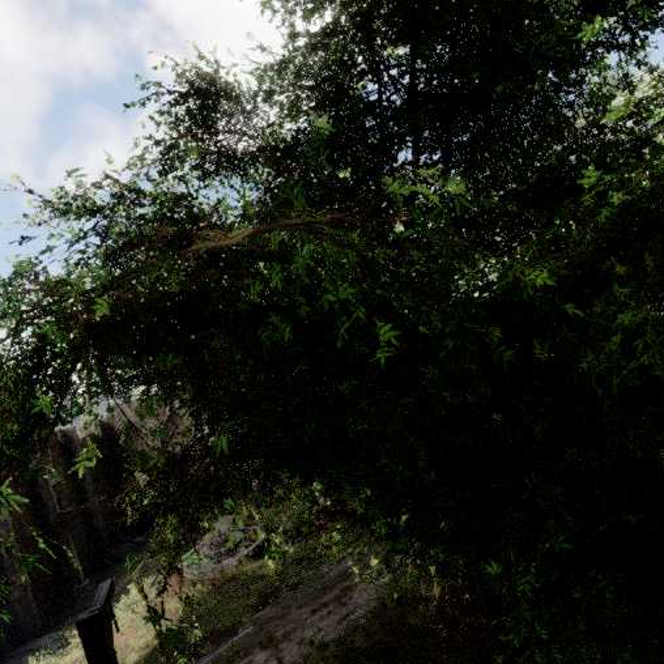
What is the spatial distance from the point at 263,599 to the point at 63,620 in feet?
37.5

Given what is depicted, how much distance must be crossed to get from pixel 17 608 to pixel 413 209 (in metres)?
24.4

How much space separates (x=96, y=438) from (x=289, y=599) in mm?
23720

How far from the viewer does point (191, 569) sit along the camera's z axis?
722 inches

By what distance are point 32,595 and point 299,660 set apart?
591 inches

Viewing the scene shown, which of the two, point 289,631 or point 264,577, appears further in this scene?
point 264,577

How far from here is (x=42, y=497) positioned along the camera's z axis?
22.0 metres

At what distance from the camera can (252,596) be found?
15.2 m

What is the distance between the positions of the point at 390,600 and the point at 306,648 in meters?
2.86

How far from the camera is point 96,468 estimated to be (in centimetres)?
3010

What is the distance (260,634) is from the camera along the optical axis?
12.9 m

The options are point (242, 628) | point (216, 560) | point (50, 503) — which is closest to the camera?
point (242, 628)

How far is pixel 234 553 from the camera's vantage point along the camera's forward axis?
751 inches

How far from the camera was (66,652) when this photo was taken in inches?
607

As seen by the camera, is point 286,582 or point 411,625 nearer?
point 411,625

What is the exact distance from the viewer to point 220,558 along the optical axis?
1898cm

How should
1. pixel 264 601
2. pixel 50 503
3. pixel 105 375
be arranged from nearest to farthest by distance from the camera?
pixel 105 375, pixel 264 601, pixel 50 503

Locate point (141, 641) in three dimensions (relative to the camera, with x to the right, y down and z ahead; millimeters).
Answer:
(-6678, 10948, 14410)

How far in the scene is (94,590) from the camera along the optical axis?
21443 millimetres

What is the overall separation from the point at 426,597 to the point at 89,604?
54.2 ft

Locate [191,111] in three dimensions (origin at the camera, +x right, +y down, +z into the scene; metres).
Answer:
(-2.30, -3.61, 7.21)

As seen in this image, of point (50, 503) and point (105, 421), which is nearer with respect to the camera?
point (50, 503)

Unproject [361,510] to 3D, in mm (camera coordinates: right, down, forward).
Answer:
(235, 1386, 3153)
